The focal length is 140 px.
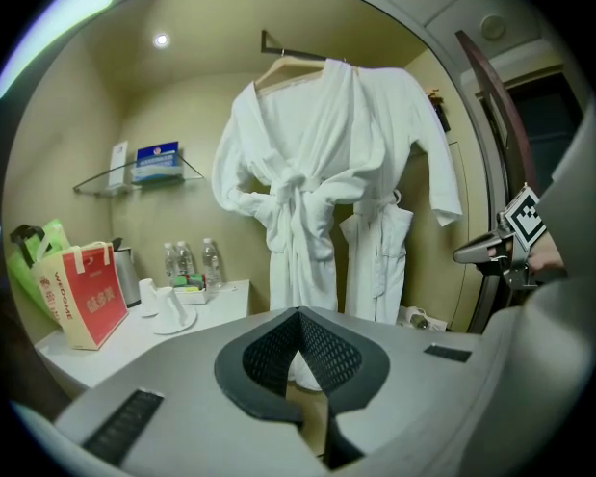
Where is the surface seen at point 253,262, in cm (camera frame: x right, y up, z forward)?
(-20.5, -11.2, 65.5)

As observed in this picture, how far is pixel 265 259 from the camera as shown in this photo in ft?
2.194

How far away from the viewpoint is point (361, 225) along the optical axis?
0.513 m

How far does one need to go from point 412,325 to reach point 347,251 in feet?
1.785

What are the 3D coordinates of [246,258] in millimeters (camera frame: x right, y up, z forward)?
(-234, -94, 646)

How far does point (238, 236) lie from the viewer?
2.058 ft

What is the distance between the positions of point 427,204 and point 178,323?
116.8 cm

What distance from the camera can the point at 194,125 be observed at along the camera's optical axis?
0.511 m

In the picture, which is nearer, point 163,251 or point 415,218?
point 163,251

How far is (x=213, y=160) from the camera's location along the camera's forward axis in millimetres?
563

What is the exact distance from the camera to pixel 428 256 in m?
0.654

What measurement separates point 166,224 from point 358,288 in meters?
0.876

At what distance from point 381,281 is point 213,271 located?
675 millimetres

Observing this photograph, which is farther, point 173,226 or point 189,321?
point 173,226

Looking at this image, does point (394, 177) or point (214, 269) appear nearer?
point (394, 177)

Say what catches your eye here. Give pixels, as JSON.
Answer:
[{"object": "wooden hanger", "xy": [286, 74]}, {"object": "rail", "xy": [279, 52]}]

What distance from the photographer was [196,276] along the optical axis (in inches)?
17.86

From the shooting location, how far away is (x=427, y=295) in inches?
25.72
